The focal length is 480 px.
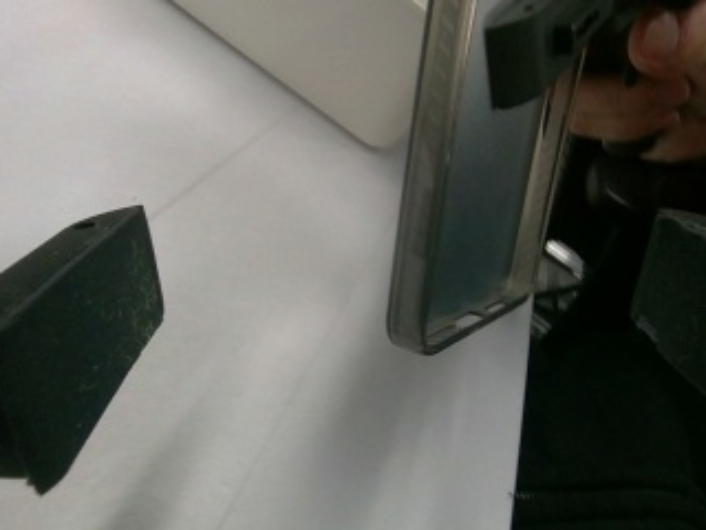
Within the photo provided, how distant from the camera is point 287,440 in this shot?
0.18 metres

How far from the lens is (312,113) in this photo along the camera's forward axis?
0.32 meters

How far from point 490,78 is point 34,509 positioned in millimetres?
169

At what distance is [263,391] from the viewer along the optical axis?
18.3 cm

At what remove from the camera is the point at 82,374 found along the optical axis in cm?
6.9

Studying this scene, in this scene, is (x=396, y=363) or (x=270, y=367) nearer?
(x=270, y=367)

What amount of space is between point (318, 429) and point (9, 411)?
0.14 meters

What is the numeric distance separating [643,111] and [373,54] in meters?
0.15

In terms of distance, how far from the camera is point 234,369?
18.3 centimetres

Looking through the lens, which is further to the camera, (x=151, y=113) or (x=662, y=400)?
(x=662, y=400)

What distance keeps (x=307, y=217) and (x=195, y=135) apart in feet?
0.24

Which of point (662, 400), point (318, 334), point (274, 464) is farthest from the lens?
point (662, 400)

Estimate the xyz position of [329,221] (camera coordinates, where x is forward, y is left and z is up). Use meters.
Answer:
(0.261, 0.012, 0.023)

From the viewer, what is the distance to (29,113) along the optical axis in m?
0.21

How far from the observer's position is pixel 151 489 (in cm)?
14.6

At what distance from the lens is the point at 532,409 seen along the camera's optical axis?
26.7cm

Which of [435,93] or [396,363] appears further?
[396,363]

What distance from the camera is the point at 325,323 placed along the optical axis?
0.22m

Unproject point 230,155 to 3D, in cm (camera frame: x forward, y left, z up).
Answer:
(25.5, 6.5, 5.8)

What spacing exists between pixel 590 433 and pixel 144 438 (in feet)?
0.73

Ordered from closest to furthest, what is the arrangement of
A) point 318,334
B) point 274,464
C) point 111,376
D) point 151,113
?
point 111,376
point 274,464
point 318,334
point 151,113

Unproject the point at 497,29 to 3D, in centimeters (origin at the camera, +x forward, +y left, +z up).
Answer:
(11.5, -3.5, 5.8)

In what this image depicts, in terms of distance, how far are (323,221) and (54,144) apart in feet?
0.42
